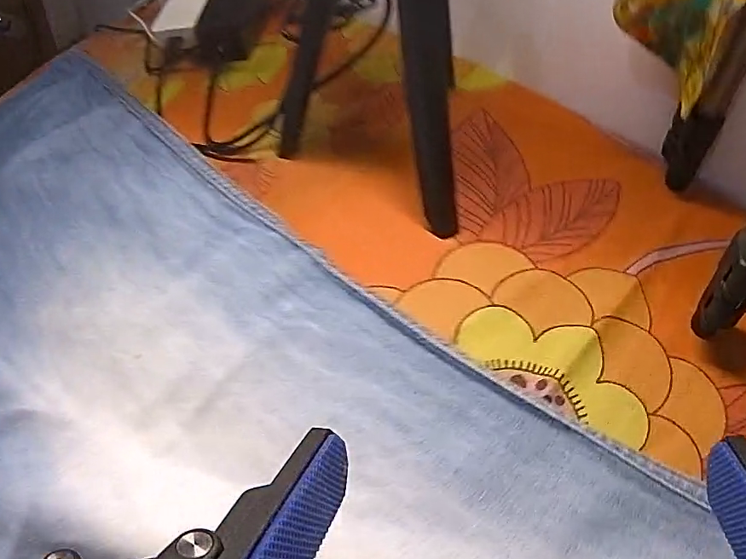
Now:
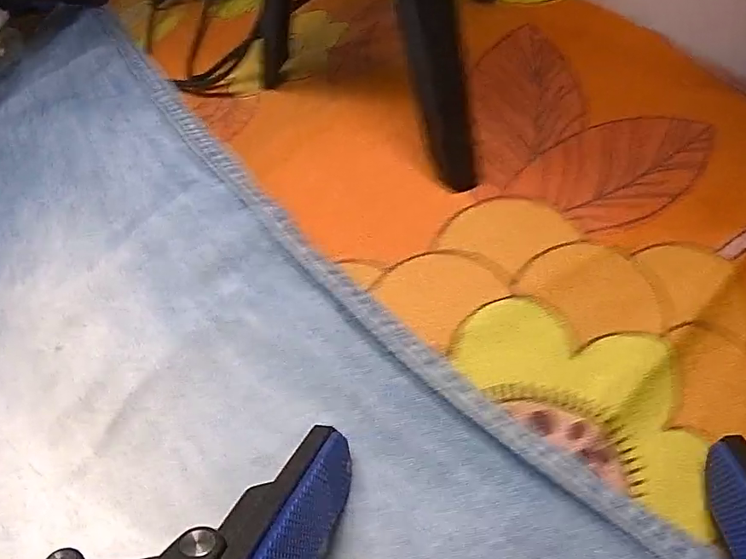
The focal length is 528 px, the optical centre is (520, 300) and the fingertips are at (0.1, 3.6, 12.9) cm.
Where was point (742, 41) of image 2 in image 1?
[640, 121]
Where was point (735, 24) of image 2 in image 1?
[635, 109]
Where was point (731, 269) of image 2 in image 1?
[634, 282]
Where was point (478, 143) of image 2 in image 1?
[457, 202]
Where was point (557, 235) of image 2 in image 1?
[516, 265]
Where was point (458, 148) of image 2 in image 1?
[445, 205]
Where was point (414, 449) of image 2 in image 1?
[441, 399]
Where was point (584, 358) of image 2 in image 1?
[541, 341]
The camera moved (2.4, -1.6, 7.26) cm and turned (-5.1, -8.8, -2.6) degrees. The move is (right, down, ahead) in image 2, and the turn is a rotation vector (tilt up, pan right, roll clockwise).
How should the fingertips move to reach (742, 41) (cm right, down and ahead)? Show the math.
In image 1: (640, 121)
Lens distortion: too large to triangulate
Estimated depth ≈ 17.3 cm
Right of the camera ≈ 8.5 cm
Down from the camera ≈ -10.0 cm
From the fingertips = (right, down, depth) - fingertips = (8.5, -10.0, 17.3) - (0.1, 3.6, 12.9) = (8.4, -13.6, 4.4) cm
Between the fingers? no
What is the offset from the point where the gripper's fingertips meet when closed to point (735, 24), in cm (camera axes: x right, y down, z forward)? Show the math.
In image 1: (635, 109)
Lens distortion: too large to triangulate
Estimated depth ≈ 17.0 cm
Right of the camera ≈ 8.2 cm
Down from the camera ≈ -10.6 cm
From the fingertips = (right, down, depth) - fingertips = (8.2, -10.6, 17.0) - (0.1, 3.6, 12.9) = (8.1, -14.2, 4.1) cm
Between the fingers? no
